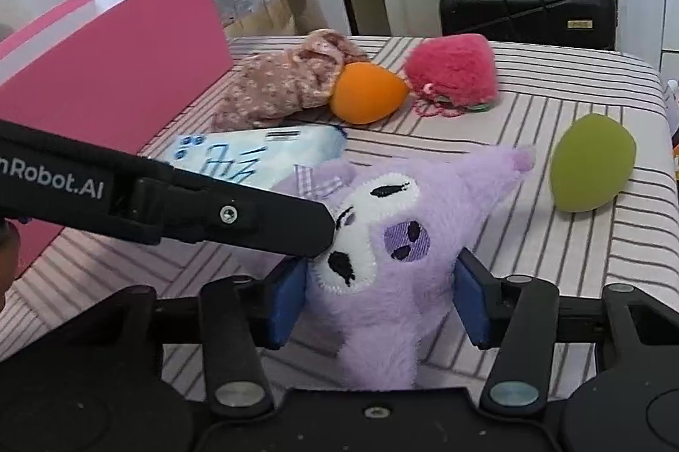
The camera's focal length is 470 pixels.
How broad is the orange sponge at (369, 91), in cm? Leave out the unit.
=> 4.2
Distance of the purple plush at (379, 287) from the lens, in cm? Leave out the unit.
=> 13.2
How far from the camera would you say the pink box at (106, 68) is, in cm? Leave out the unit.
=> 29.7
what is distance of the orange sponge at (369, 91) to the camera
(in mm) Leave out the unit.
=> 286
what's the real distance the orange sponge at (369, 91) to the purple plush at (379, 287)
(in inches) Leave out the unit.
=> 6.8
